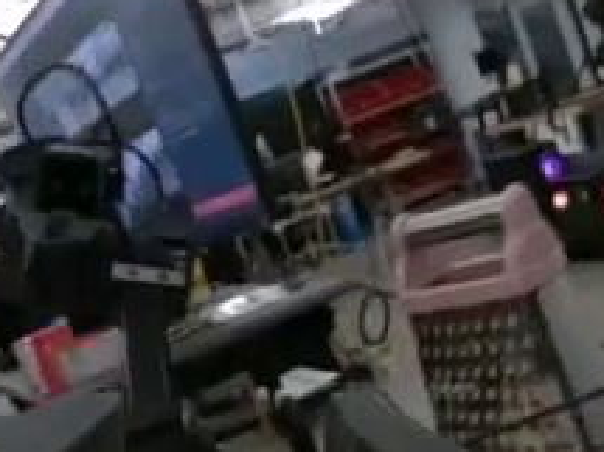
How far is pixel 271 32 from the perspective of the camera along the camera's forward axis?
5.068 m

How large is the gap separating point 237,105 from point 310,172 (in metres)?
4.058

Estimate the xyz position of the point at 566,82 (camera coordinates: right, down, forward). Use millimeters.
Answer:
(1350, -744, 5141)

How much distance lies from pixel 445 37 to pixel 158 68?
4.241 meters

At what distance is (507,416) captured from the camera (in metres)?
0.693

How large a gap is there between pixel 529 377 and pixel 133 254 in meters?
0.296

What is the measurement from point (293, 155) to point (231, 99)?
4040 millimetres

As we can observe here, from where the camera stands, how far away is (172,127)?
115.0cm

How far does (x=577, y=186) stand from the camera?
197.07 inches

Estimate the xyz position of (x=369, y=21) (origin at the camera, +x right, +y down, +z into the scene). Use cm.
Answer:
(33.8, -110.9, 516.2)

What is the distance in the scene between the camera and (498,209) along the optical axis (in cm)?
68.8

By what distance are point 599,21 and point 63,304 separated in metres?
4.767

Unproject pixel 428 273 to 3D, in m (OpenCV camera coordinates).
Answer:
(0.095, 0.038, 0.739)

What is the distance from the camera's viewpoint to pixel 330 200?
5137mm

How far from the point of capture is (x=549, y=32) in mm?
5167

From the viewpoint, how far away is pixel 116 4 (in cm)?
115.4

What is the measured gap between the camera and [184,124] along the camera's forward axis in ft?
3.709
